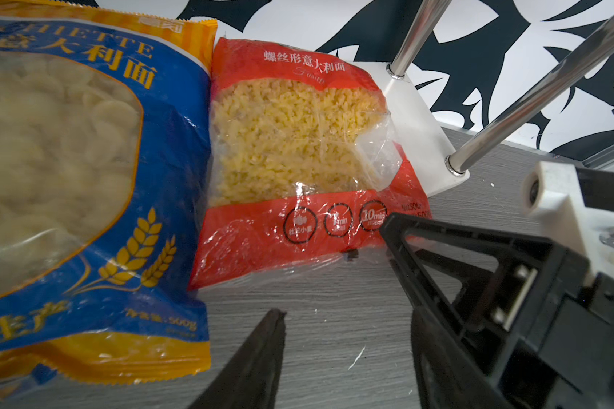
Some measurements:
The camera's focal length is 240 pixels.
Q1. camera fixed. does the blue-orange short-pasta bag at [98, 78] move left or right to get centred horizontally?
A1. right

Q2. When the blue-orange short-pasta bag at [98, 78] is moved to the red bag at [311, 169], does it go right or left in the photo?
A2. right

